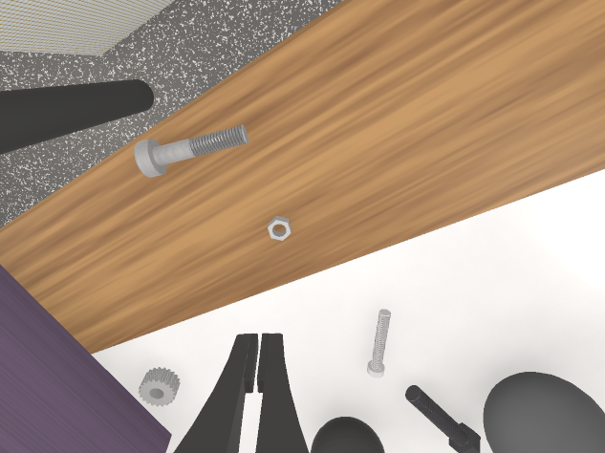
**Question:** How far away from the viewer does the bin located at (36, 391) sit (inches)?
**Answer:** Roughly 6.6 in.

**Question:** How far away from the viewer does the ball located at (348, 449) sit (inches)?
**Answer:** Roughly 7.6 in.

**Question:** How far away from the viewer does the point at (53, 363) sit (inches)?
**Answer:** Roughly 7.1 in.

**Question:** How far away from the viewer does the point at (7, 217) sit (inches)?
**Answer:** Roughly 46.6 in.

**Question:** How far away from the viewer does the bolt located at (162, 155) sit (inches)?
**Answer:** Roughly 5.7 in.

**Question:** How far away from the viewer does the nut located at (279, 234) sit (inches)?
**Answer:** Roughly 6.7 in.

